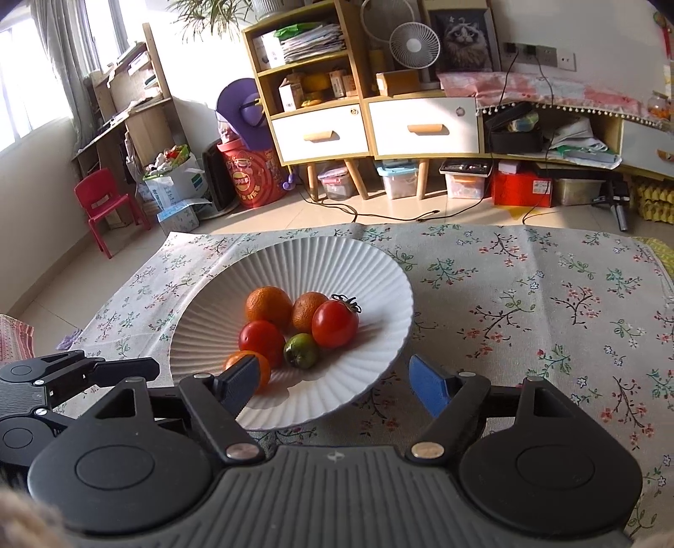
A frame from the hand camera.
Does this frame include the plate? Yes or no?
Answer:
yes
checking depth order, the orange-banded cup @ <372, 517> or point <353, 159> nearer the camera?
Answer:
I can't find the orange-banded cup in this picture.
Need to know the nearer one: the stemmed tomato or point <264, 157>.
Answer:
The stemmed tomato is closer to the camera.
